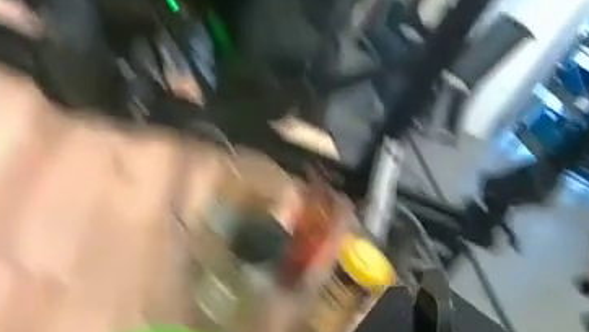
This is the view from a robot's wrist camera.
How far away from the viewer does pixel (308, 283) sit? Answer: The depth is 53.4 cm.
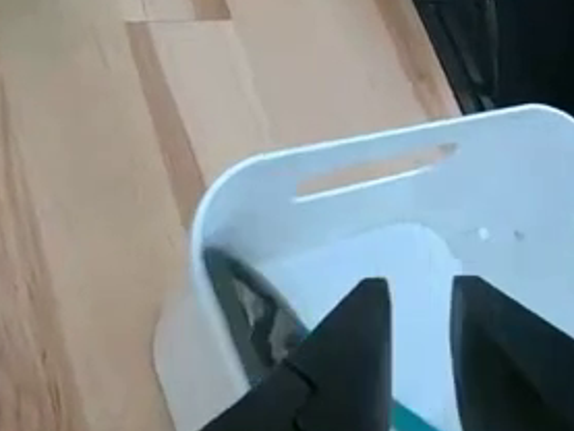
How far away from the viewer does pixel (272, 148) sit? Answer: The depth is 25.9 cm.
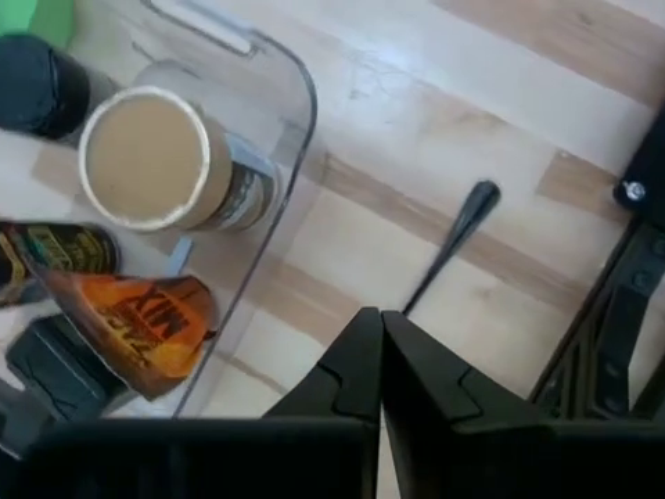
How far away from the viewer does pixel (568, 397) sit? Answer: The depth is 23.2 cm.
